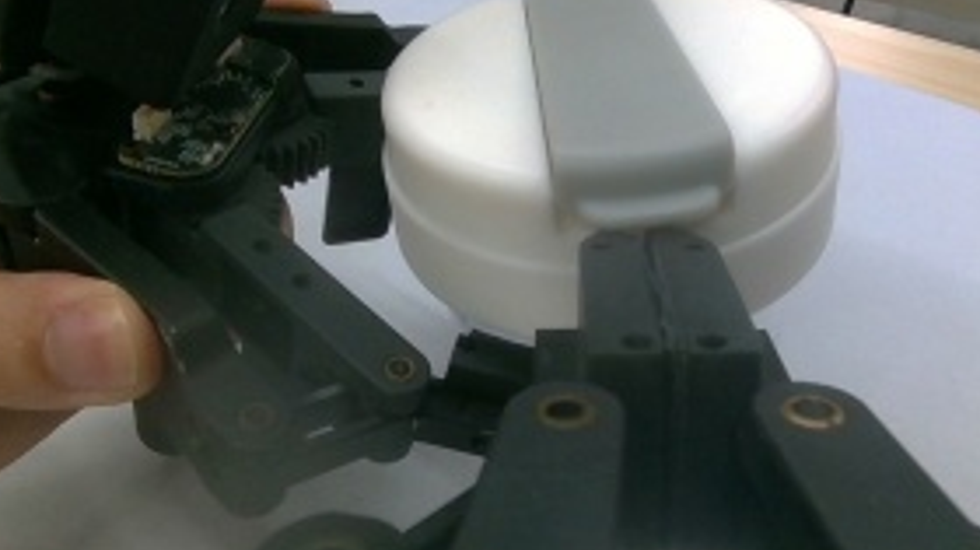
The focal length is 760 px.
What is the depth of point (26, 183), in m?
0.117
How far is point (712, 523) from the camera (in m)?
0.081
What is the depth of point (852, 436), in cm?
6.6
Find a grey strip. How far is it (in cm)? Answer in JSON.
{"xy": [621, 85], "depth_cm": 10.1}
